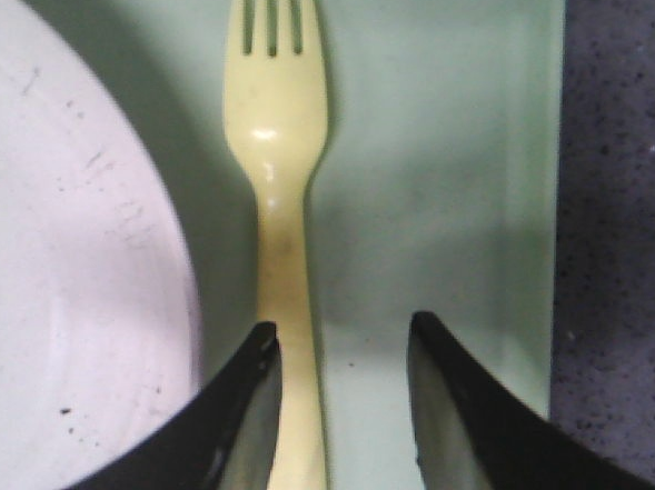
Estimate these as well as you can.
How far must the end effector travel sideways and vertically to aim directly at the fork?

left by 0.8 inches; up by 2.0 inches

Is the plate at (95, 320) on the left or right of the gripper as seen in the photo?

left

